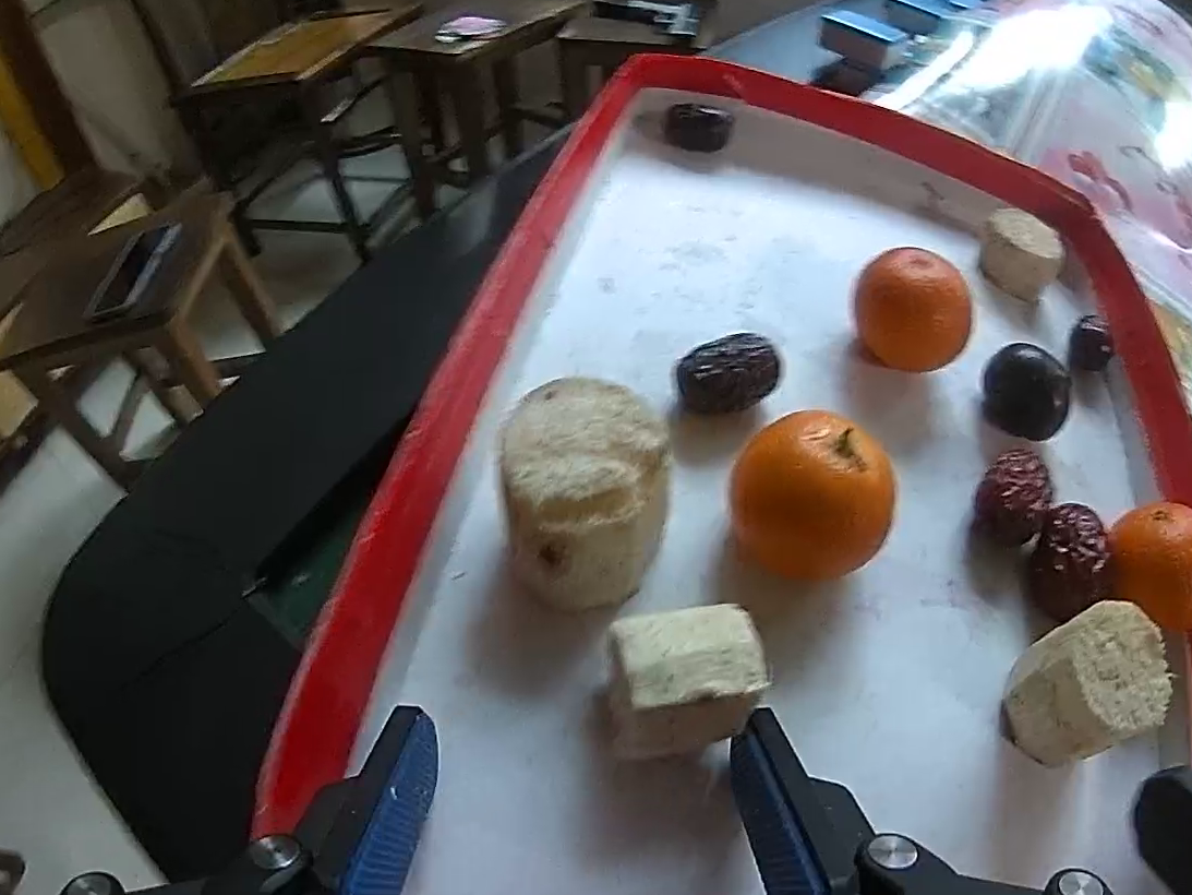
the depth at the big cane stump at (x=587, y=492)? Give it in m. 0.120
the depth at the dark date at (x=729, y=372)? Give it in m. 0.152
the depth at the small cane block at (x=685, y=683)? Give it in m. 0.106
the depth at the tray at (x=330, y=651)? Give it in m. 0.110
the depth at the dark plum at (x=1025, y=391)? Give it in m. 0.153
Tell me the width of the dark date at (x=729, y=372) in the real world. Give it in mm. 19
